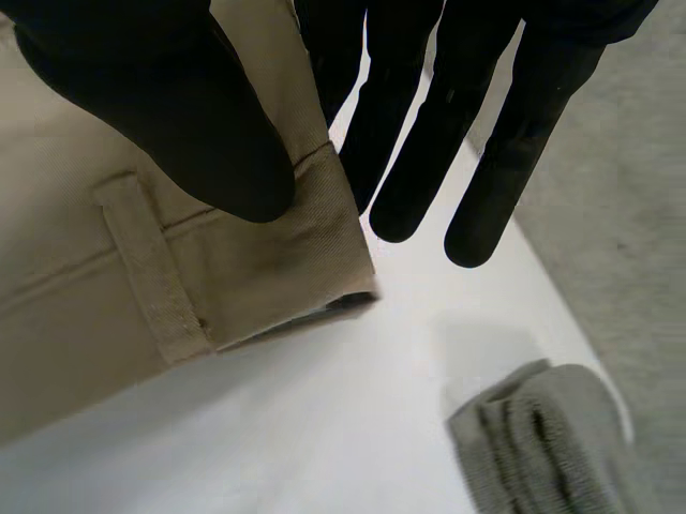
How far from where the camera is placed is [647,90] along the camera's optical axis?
52.6 cm

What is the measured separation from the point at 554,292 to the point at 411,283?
0.367 metres

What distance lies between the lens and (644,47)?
1.704ft

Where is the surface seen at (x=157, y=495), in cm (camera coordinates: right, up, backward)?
(-7.9, -10.5, -18.2)

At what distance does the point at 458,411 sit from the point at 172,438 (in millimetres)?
230

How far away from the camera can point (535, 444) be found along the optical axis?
0.296 m

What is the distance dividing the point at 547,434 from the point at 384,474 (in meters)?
0.121

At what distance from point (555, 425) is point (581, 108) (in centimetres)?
46.5

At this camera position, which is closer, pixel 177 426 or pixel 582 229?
pixel 177 426

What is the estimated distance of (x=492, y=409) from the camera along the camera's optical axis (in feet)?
1.044

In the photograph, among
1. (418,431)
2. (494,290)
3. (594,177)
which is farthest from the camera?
(594,177)

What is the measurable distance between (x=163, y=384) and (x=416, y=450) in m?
0.180

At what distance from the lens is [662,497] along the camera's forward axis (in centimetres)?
62.2

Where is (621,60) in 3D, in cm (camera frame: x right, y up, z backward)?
(36.1, 24.8, -53.6)

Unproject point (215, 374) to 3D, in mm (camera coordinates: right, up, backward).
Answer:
(-66, -64, -224)

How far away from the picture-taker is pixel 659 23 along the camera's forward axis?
19.93 inches

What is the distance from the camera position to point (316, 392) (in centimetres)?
26.0

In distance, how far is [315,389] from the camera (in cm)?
26.1

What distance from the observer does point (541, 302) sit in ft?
1.891

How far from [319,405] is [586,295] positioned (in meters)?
0.527

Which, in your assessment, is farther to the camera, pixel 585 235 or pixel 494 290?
pixel 585 235

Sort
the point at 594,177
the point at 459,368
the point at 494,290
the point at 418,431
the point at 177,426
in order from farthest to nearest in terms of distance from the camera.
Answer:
1. the point at 594,177
2. the point at 494,290
3. the point at 459,368
4. the point at 418,431
5. the point at 177,426
